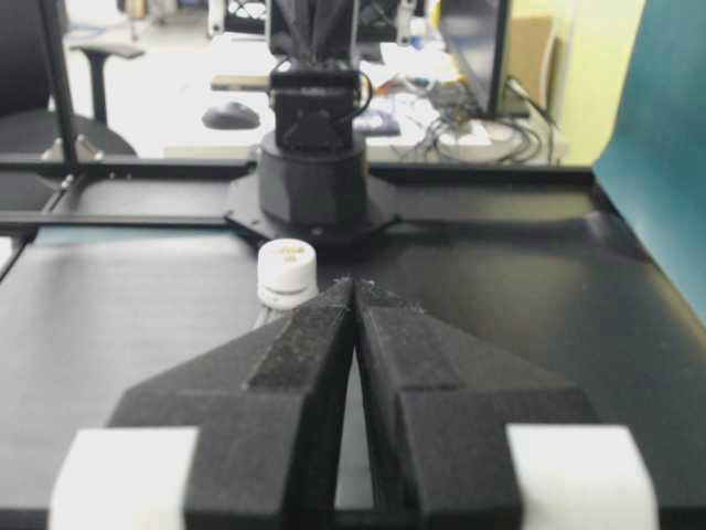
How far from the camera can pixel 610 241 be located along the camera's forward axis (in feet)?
2.599

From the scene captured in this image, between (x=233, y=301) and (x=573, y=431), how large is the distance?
0.594 meters

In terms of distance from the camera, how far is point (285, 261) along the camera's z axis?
371mm

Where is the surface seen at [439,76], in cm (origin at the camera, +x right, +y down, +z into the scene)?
(17.0, -37.2, 134.0)

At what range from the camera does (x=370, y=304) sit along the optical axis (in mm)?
131

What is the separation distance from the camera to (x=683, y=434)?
0.526 metres

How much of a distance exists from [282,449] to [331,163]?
2.022 ft

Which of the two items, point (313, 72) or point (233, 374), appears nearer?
point (233, 374)

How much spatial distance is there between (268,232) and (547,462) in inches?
25.30

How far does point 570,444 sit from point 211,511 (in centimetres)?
4.0

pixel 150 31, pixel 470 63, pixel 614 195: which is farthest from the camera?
pixel 150 31

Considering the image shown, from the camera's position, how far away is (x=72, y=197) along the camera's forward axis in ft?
2.641

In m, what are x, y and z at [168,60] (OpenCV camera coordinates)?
(-0.913, -1.089, 3.623)

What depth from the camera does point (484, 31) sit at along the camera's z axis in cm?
106.4

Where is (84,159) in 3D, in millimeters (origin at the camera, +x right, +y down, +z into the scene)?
(-307, -135, 831)

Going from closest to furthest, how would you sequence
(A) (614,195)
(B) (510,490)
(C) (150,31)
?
(B) (510,490) < (A) (614,195) < (C) (150,31)

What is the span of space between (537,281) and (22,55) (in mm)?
1506

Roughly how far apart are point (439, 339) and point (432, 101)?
44.50 inches

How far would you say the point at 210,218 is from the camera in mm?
767

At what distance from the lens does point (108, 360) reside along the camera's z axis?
0.581m

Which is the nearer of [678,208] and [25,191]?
[678,208]

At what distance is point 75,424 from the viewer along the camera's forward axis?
0.522m

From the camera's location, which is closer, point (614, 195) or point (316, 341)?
point (316, 341)
